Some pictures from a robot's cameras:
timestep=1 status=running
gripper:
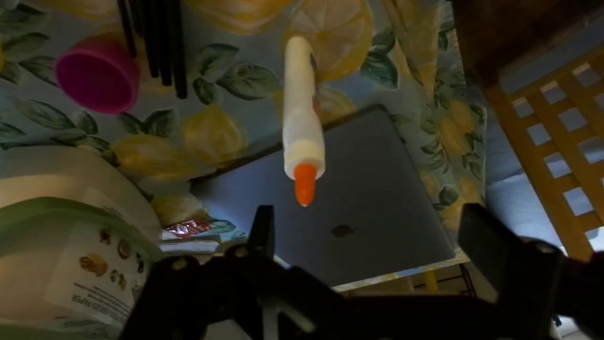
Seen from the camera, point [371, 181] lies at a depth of 16 inches.
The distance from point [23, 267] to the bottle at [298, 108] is 10 inches.
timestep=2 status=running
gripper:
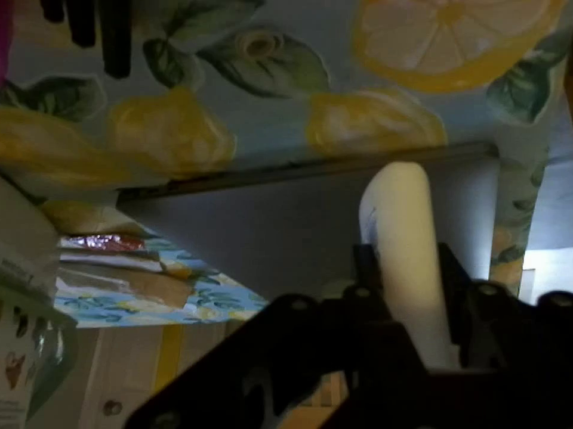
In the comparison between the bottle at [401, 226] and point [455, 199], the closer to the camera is the bottle at [401, 226].
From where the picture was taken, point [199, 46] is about 7 inches away.
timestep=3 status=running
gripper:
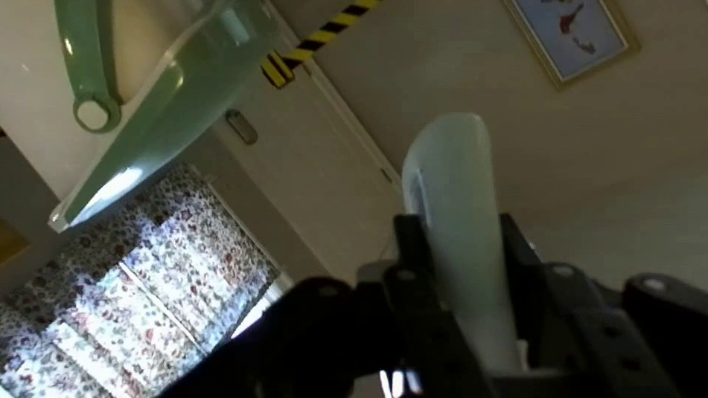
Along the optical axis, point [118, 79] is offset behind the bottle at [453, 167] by 6 inches.
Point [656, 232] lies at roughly 103 inches from the camera.
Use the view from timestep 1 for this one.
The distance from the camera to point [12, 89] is 12 inches.
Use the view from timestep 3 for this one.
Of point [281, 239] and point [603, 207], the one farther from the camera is point [603, 207].
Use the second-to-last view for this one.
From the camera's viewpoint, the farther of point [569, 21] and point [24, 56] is point [24, 56].
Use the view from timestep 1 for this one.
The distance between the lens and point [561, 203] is 21 inches.
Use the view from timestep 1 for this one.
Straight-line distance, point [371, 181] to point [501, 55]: 16 inches.
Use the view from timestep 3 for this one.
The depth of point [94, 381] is 64 inches.
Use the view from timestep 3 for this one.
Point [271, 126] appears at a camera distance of 105 inches.
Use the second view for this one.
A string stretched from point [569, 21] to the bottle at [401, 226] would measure 4 inches.
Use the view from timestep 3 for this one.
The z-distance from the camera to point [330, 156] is 117 inches.
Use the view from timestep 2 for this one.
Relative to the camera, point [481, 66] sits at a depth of 7 inches.
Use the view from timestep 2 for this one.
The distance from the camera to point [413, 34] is 7 inches.
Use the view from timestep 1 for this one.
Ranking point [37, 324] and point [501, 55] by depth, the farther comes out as point [501, 55].
